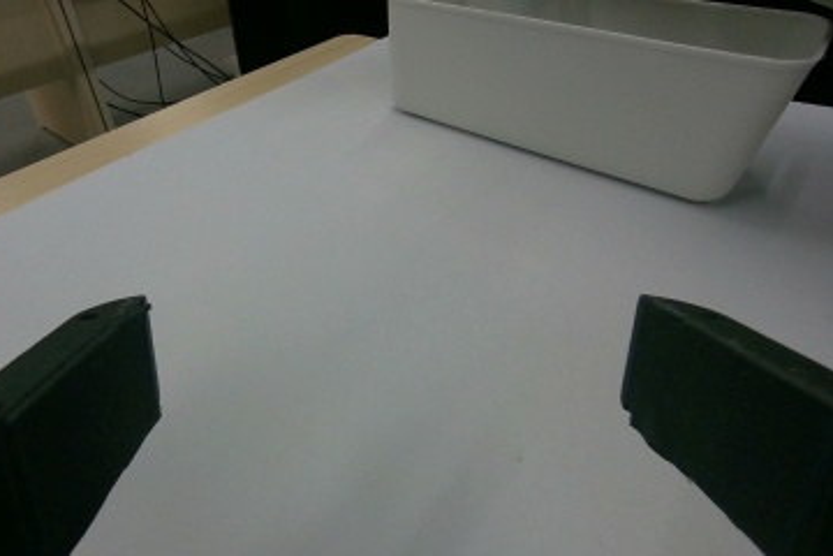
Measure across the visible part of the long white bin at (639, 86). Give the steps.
Physical size ≈ 25.4 cm
Edge pixels: (394, 66), (782, 110)
Size in pixels = √((782 − 394)² + (110 − 66)²) = 390 px
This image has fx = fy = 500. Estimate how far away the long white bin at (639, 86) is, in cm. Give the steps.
Depth = focal length × physical size / size in pixels = 500 × 25.4 / 390 = 32.6 cm
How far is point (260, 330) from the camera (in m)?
0.258
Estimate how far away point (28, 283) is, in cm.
28.6
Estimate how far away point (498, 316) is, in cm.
26.3
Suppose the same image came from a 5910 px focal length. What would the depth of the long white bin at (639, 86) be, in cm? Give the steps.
Depth = focal length × physical size / size in pixels = 5910 × 25.4 / 390 = 384.9 cm
